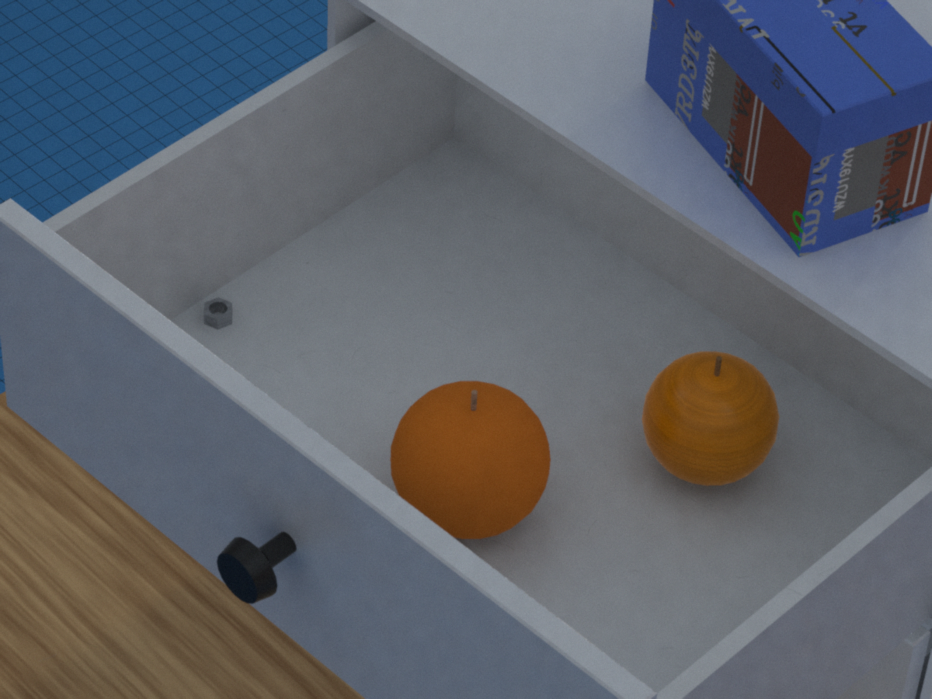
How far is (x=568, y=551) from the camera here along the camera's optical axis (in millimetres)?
1292

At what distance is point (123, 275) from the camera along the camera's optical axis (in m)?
1.335

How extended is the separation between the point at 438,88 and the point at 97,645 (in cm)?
36.3

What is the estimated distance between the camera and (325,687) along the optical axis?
5.148 feet

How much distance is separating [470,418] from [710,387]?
10.9 cm

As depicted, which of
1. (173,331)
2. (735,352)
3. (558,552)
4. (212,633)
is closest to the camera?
(173,331)

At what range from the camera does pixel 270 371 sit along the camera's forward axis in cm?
136.1

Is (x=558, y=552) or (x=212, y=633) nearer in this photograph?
(x=558, y=552)

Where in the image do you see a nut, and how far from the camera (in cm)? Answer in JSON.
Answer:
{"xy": [215, 307], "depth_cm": 138.4}

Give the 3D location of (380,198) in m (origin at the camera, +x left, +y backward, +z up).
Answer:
(0.041, -1.446, 0.073)

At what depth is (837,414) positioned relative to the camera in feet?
4.452

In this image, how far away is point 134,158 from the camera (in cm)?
291.2

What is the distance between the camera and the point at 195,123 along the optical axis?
295.3 centimetres

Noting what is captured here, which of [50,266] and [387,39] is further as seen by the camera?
[387,39]

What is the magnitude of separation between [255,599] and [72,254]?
0.166 m

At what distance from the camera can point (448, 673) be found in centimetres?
117.1

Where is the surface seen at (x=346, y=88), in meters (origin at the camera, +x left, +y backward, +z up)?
(0.056, -1.386, 0.121)

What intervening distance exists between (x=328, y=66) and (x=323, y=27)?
67.41 inches
